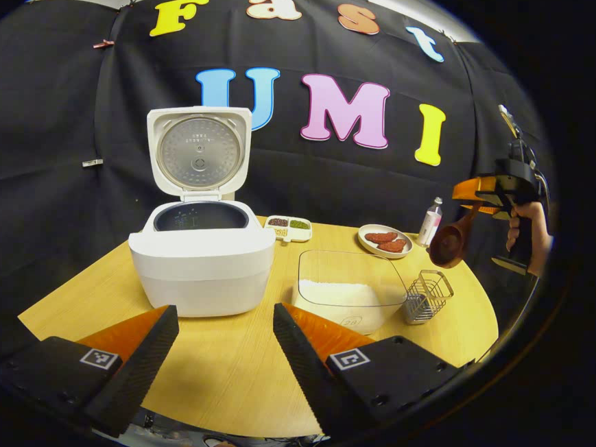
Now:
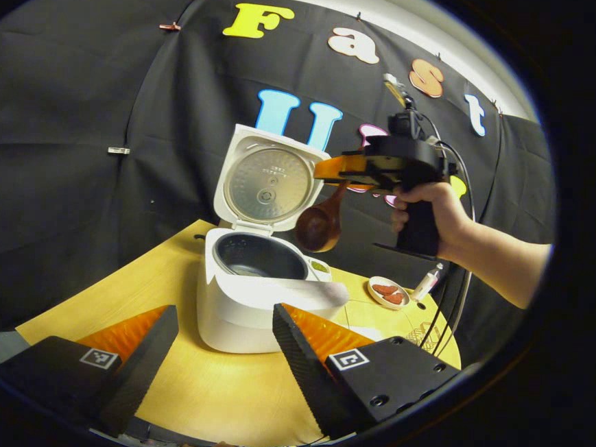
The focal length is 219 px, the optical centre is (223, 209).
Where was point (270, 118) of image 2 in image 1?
[213, 95]
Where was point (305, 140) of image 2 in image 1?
[250, 104]
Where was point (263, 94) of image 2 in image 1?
[200, 77]
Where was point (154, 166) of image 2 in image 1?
[128, 167]
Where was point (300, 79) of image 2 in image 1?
[229, 53]
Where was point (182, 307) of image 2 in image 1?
hidden
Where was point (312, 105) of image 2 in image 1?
[248, 72]
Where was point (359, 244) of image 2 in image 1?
[341, 192]
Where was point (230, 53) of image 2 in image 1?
[162, 50]
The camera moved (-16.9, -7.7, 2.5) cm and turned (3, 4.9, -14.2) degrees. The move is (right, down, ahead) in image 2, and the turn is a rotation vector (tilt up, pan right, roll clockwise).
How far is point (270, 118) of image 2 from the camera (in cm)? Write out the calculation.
Match in image 1: (213, 95)
Lens distortion: too large to triangulate
Estimated depth ≈ 77.4 cm
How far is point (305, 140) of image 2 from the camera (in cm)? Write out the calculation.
Match in image 1: (250, 104)
Lens distortion: too large to triangulate
Estimated depth ≈ 76.0 cm
